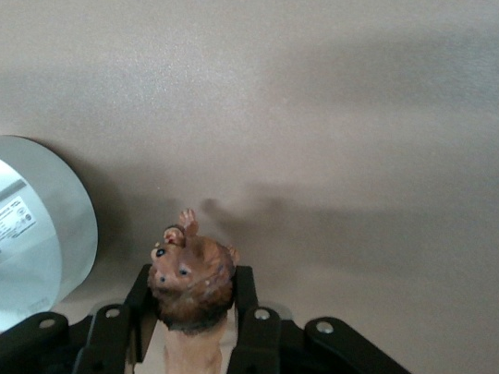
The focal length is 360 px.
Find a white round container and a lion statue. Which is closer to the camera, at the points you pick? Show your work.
White round container: at (7, 245), depth ≈ 19.9 cm
Lion statue: at (190, 278), depth ≈ 12.4 cm
Compare the depths: 12.4 < 19.9
Closer: lion statue
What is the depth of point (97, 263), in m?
0.23
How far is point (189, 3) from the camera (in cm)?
18.4
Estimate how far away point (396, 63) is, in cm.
16.8
